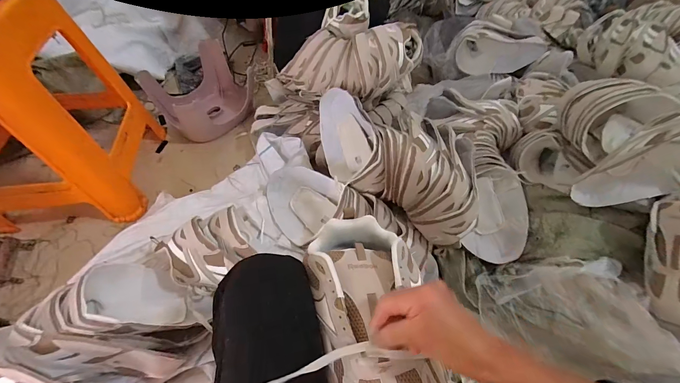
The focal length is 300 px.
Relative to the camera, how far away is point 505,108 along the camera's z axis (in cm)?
79.4

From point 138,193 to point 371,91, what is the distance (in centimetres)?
68.9

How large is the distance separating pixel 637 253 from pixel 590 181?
0.171 metres

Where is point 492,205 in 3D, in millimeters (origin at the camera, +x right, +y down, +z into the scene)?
(388, 36, 757)

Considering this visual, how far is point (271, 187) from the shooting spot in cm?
80.4

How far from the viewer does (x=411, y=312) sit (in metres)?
0.262

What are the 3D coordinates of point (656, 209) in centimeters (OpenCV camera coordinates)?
(60.5, 3.4, 57.0)

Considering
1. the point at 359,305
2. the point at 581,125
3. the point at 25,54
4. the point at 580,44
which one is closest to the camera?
the point at 359,305

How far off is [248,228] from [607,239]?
2.633 feet

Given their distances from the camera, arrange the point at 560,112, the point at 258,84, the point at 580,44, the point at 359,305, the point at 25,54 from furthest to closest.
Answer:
the point at 258,84, the point at 580,44, the point at 560,112, the point at 25,54, the point at 359,305

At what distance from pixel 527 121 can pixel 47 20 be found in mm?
1146

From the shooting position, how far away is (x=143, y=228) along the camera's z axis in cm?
66.5

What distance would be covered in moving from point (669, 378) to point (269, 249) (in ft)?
2.583

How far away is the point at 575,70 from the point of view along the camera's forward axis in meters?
0.894

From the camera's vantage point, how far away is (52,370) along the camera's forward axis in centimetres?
43.7

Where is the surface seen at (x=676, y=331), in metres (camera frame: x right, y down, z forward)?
(0.623, 0.260, 0.551)

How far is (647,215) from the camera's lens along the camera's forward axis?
1.953ft

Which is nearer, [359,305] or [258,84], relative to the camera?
[359,305]

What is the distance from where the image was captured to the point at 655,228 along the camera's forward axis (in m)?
0.571

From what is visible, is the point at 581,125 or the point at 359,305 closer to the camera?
the point at 359,305

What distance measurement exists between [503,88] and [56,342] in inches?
44.03

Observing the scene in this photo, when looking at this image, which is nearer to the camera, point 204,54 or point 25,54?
point 25,54

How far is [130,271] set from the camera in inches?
23.65
